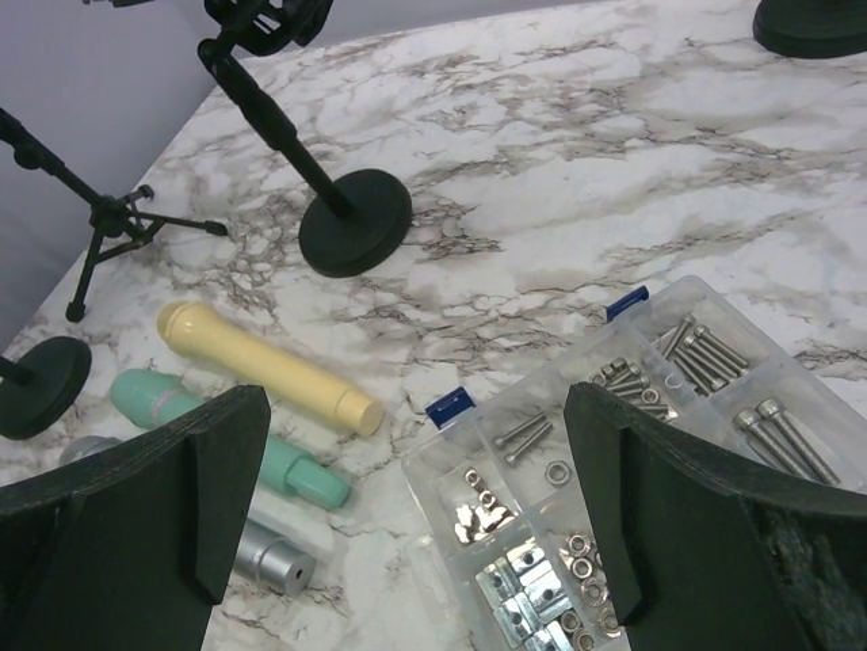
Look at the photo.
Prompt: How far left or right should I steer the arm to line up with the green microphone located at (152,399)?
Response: 210 mm to the left

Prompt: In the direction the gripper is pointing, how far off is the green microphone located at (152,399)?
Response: 139 mm

